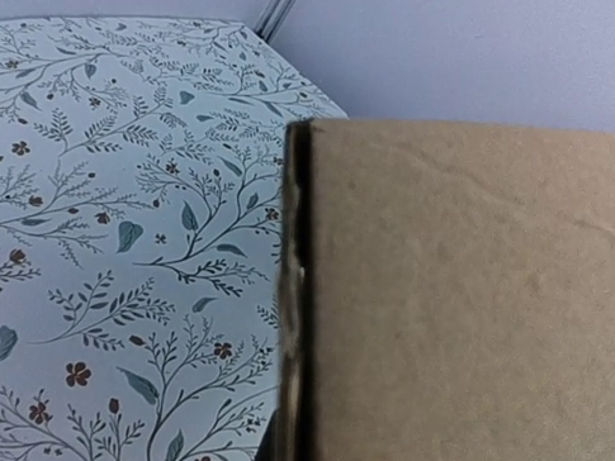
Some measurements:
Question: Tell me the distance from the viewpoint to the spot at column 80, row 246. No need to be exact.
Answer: 29 cm

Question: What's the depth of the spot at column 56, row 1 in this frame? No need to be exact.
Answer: 43 cm

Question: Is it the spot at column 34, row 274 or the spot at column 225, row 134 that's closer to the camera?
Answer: the spot at column 34, row 274

